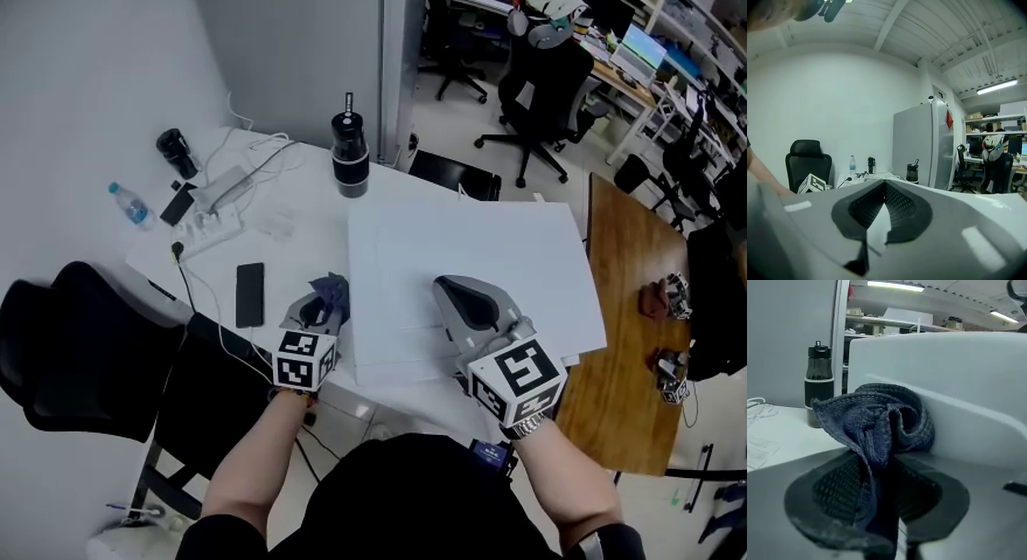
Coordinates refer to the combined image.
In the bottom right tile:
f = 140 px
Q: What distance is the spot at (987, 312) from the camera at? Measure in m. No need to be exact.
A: 2.9 m
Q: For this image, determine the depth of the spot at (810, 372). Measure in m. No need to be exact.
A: 0.3 m
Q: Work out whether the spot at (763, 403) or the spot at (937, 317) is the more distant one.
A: the spot at (937, 317)
